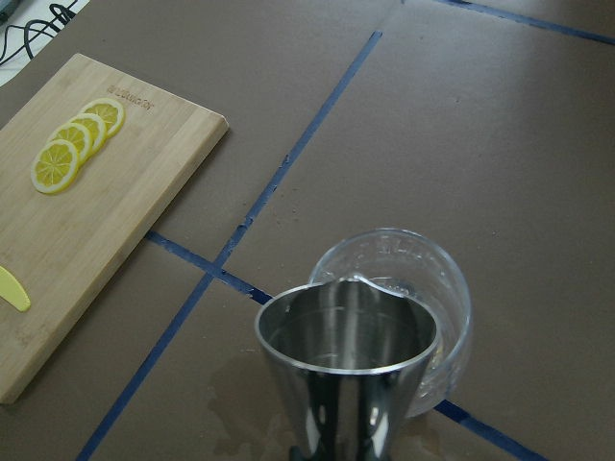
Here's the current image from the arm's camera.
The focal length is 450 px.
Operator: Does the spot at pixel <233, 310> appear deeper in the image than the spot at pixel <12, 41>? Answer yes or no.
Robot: No.
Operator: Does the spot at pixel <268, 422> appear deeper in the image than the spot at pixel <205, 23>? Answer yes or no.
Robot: No.
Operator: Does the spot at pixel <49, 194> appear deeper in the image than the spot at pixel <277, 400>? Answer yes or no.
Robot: Yes.
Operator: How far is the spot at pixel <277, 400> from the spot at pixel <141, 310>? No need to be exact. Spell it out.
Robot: Six inches.
